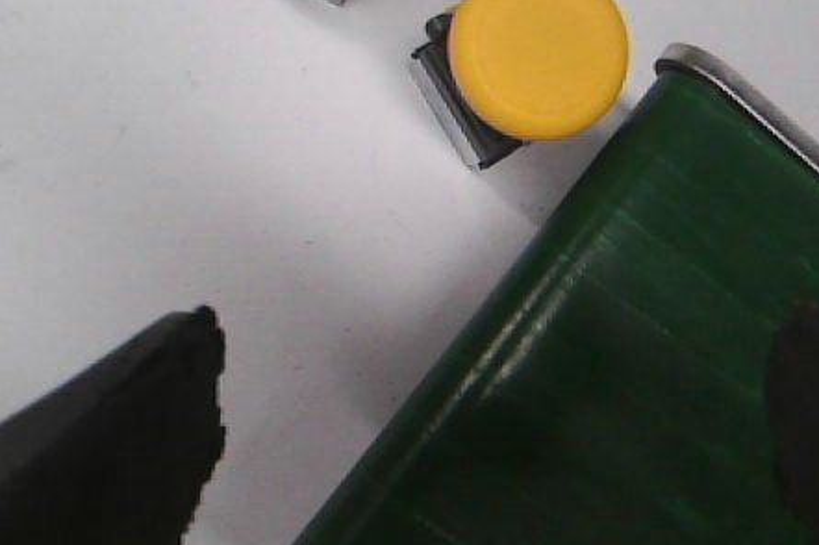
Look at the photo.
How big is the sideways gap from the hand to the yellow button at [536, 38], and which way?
Right 0.3 inches

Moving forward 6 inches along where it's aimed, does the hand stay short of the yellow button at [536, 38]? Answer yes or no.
No

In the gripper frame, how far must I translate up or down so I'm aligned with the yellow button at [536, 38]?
Up 1.2 inches

